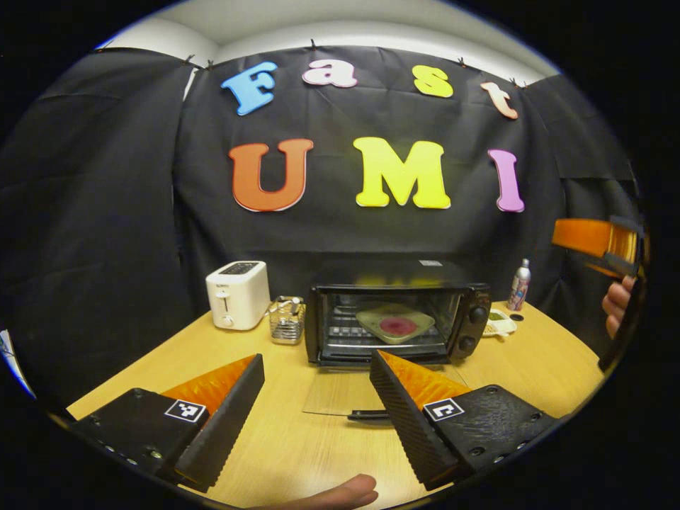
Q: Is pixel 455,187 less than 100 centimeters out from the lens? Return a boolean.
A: True
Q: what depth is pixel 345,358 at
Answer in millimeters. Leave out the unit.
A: 382
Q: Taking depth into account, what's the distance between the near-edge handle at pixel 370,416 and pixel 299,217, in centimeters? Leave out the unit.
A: 67.5
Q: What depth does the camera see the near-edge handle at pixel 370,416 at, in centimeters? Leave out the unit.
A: 22.5
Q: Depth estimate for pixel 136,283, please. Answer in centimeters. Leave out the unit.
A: 52.7
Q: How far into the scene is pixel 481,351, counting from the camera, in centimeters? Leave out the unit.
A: 38.8
